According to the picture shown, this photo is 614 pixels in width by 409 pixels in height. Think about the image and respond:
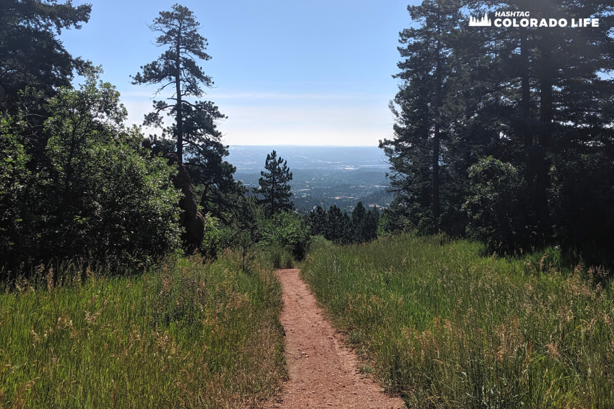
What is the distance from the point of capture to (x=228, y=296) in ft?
17.2

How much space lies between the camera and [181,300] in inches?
183

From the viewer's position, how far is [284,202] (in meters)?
46.1

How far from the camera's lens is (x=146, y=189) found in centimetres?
764

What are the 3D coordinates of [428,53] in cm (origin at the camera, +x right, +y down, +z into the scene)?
(828, -1027, 2044)

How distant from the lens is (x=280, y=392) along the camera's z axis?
3588 millimetres

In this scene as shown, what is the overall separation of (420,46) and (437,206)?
1096 cm

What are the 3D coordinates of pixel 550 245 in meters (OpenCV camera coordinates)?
(6.20, 1.03, 7.65)

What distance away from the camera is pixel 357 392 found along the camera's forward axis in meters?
3.60

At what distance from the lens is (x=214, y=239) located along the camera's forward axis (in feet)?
42.1

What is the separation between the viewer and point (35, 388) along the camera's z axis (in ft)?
8.14

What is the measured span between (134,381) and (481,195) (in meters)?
10.8

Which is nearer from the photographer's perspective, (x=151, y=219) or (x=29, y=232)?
(x=29, y=232)

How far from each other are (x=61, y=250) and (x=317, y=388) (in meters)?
5.75

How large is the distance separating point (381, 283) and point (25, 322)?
584 cm

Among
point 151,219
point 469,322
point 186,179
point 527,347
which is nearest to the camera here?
point 527,347

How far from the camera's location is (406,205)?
28.2 meters

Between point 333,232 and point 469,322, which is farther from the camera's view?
point 333,232

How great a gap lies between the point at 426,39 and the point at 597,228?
695 inches

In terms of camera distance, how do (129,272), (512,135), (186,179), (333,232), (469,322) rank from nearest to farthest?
(469,322), (129,272), (186,179), (512,135), (333,232)

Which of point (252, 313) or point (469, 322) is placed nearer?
point (469, 322)

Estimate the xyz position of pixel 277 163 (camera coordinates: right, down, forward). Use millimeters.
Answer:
(-4506, -6163, 45656)

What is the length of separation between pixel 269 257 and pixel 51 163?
9094 mm
